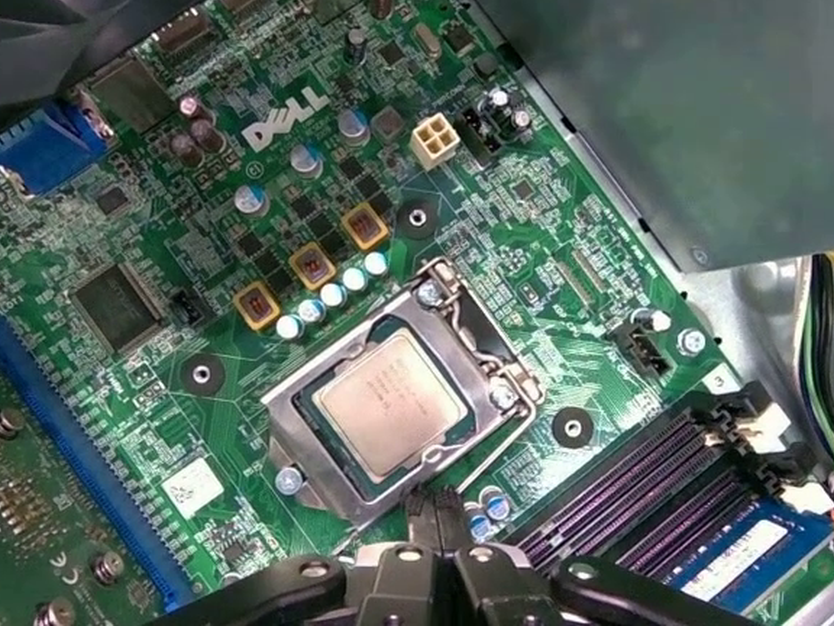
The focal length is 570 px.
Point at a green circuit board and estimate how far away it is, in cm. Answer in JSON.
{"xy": [532, 234], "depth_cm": 16.9}
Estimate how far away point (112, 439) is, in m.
0.16
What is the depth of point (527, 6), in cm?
16.1
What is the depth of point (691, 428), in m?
0.16
